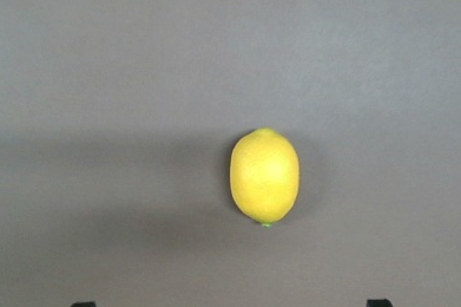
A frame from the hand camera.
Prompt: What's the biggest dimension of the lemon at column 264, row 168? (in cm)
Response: 8.4 centimeters.

